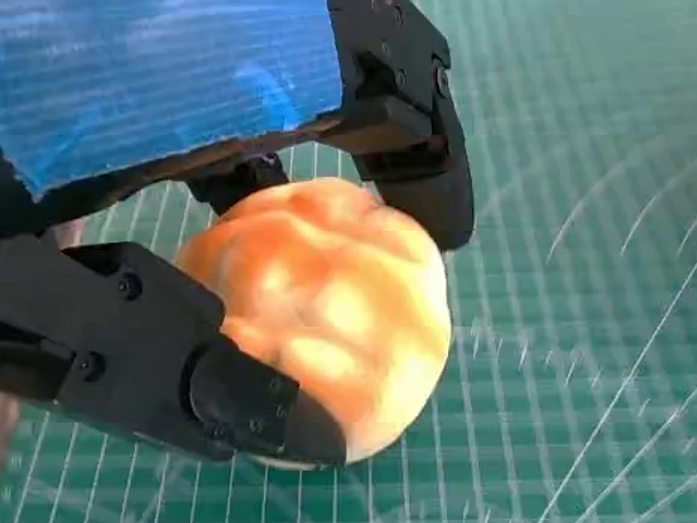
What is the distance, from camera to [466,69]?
0.273 metres

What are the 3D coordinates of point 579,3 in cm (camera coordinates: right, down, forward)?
(11.9, -13.3, 30.4)

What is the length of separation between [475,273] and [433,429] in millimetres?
59

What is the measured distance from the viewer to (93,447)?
16.9cm

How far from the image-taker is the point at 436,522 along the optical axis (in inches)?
6.00

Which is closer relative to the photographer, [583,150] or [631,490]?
[631,490]

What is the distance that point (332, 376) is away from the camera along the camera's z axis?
0.385 feet

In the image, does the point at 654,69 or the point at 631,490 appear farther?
the point at 654,69

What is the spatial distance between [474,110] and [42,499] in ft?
0.700

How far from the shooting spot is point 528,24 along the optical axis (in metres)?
0.294

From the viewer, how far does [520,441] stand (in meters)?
0.165

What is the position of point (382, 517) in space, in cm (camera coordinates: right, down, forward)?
(0.9, 6.8, 15.4)

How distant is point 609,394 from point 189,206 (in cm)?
16.1

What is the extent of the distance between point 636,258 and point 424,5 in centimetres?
17.9

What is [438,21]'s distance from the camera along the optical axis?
0.980 ft

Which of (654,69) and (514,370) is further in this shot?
(654,69)

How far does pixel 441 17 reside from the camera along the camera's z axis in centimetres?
30.0

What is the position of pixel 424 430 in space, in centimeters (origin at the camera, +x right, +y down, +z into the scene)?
(2.2, 4.9, 16.8)

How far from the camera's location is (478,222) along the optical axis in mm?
216

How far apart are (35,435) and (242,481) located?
0.214ft
